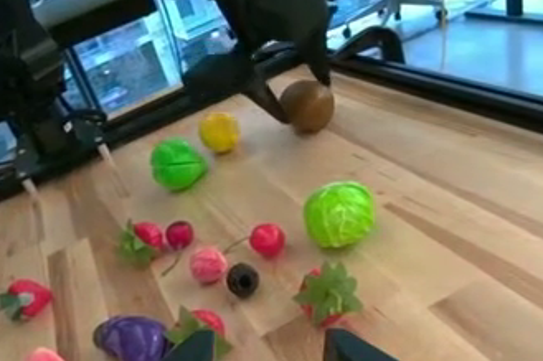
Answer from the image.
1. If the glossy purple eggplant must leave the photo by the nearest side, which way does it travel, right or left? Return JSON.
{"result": "left"}
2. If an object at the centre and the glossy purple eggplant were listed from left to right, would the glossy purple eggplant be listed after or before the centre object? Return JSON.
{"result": "before"}
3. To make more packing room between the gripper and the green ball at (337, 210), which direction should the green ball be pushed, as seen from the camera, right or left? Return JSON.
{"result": "right"}
